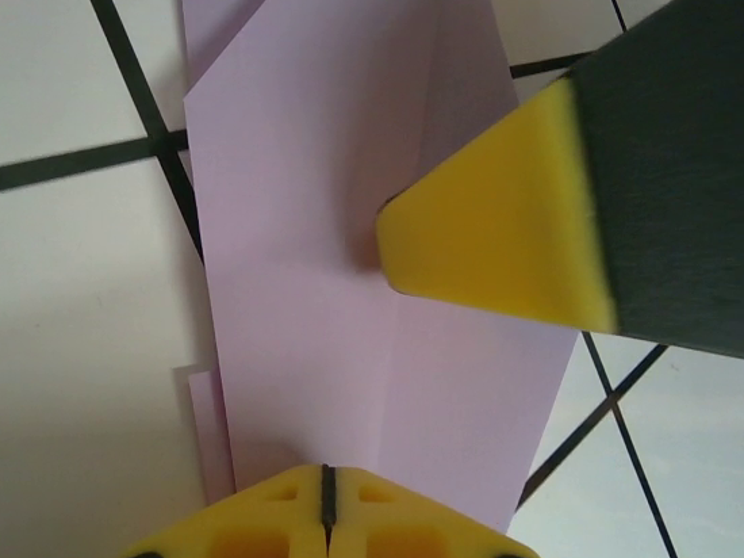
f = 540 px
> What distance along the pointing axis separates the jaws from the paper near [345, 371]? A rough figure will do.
Estimated 2 centimeters.
